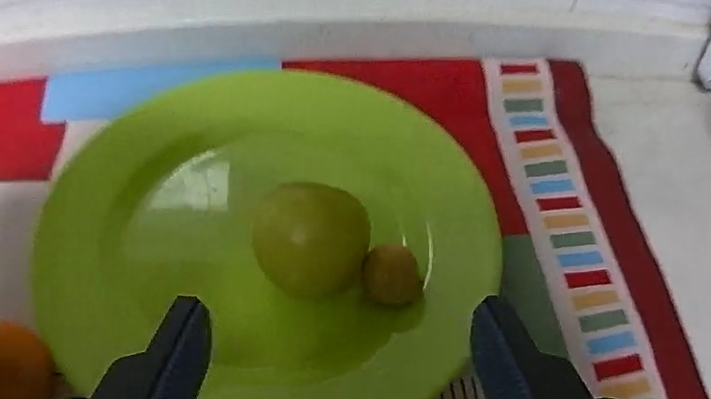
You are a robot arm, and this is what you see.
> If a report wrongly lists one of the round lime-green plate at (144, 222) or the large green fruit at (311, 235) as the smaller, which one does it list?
the round lime-green plate
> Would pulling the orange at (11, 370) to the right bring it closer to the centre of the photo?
yes
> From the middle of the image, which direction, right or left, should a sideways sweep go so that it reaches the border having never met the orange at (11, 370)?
right
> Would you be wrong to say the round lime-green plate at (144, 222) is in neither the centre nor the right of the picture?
no
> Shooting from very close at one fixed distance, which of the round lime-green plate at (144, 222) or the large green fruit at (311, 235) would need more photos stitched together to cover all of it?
the round lime-green plate
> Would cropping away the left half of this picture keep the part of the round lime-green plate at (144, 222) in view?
no
